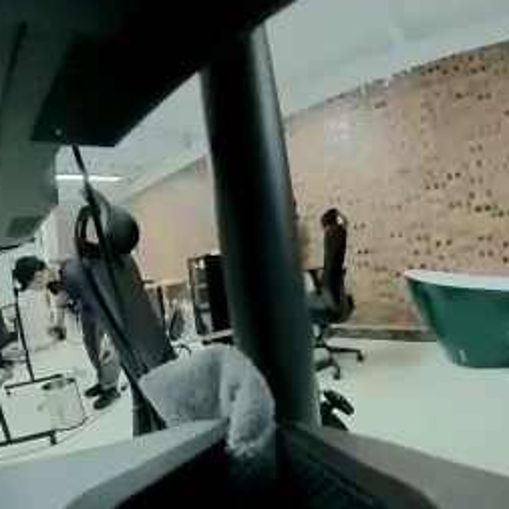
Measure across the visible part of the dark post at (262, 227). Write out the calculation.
Real span ≈ 4.3 cm
Opposite edges: (220, 233), (294, 223)
Apparent span = sqrt((294 - 220)^2 + (233 - 223)^2) = 75 px
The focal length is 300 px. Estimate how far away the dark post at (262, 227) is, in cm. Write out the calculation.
Depth = focal length * real span / apparent span = 300 * 4.3 / 75 = 17.2 cm
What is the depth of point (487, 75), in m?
1.97
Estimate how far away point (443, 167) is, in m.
2.34
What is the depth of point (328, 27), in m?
2.17
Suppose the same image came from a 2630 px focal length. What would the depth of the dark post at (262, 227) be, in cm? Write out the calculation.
Depth = focal length * real span / apparent span = 2630 * 4.3 / 75 = 150.8 cm
